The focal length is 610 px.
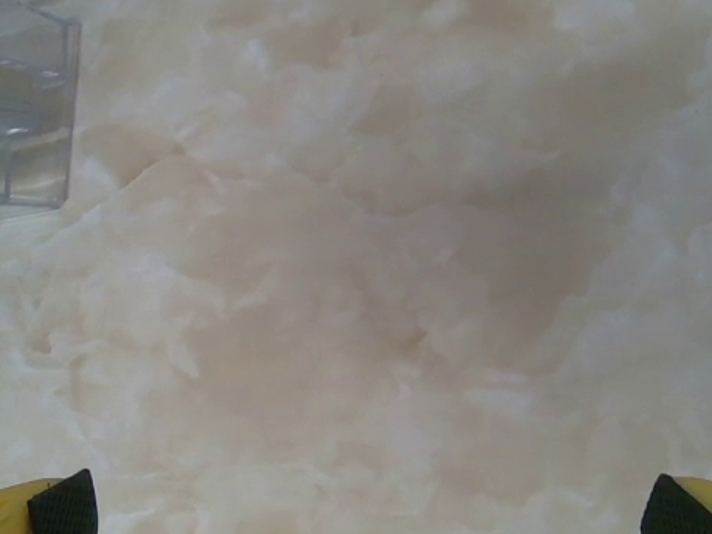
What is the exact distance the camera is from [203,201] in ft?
0.809

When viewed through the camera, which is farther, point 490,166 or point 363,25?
point 363,25

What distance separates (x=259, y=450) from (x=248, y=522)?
24mm

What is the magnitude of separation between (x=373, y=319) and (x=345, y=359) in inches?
0.67

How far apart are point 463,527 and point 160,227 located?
0.528 ft

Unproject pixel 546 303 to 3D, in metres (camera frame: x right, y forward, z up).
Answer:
(0.062, 0.198, -0.012)

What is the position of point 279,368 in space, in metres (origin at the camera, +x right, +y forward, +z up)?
(-0.027, 0.218, -0.036)

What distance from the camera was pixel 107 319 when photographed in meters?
0.244

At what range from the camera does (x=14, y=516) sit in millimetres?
76

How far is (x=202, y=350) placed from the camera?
0.750 ft

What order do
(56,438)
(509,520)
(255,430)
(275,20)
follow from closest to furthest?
(509,520)
(255,430)
(56,438)
(275,20)

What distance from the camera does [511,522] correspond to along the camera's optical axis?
0.601 feet

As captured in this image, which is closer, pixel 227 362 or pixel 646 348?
pixel 646 348

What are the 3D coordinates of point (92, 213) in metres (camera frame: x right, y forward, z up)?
(-0.112, 0.261, 0.023)

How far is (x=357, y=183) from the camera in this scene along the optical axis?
0.229m

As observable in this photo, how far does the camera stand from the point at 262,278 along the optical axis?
0.752 ft

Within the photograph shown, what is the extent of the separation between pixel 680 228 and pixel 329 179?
12.2cm

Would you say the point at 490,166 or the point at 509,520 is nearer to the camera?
the point at 509,520

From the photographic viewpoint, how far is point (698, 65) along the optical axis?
8.07 inches

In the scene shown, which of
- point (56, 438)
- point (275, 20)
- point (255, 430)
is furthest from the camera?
point (275, 20)

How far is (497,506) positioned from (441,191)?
107 millimetres

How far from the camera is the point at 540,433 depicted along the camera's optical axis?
188 millimetres

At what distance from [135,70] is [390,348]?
174 mm
